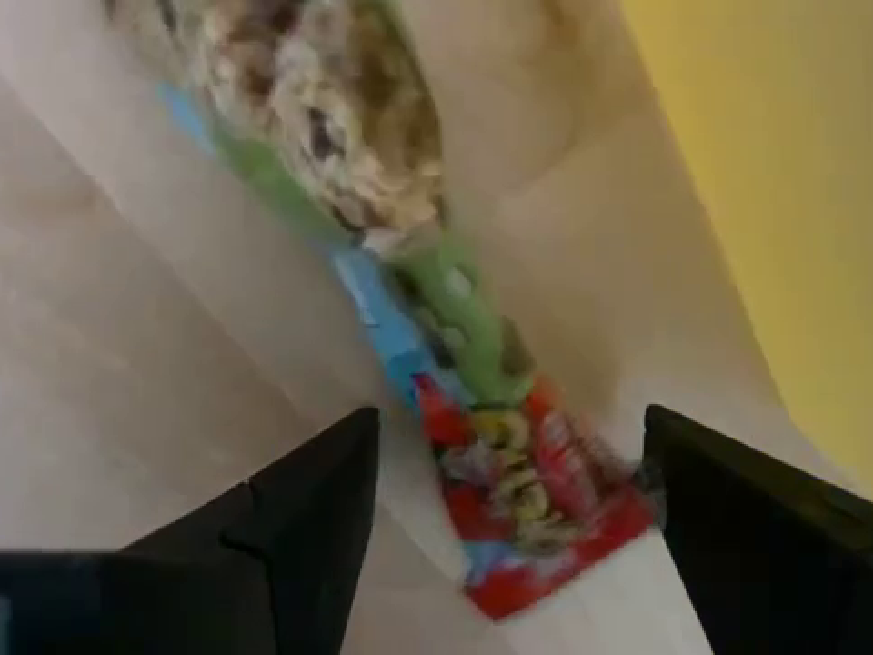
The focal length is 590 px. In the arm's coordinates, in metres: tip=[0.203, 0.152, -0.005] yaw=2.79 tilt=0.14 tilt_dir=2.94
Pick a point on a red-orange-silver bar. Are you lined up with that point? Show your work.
Red-orange-silver bar: pixel (493, 463)
Going straight down, the gripper lands at: (509, 429)
Gap right in the picture ≈ -0.004 m
Gap up in the picture ≈ -0.004 m
Picture right, in the arm's axes = (cos(yaw), sin(yaw)) = (cos(2.79), sin(2.79)) = (-0.939, 0.344)
Picture up, in the arm's axes = (-sin(yaw), cos(yaw)) = (-0.344, -0.939)
Move = gap right * picture right + gap up * picture up = -0.004 * (-0.939, 0.344) + (-0.004) * (-0.344, -0.939) = (0.005, 0.002) m
Goal = tip + move = (0.203, 0.152) + (0.005, 0.002) = (0.208, 0.154) m
Distance to move = sqrt(0.005^2 + 0.002^2) = 0.005 m
Lined up (within 0.02 m)? 0.005 < 0.02, so yes
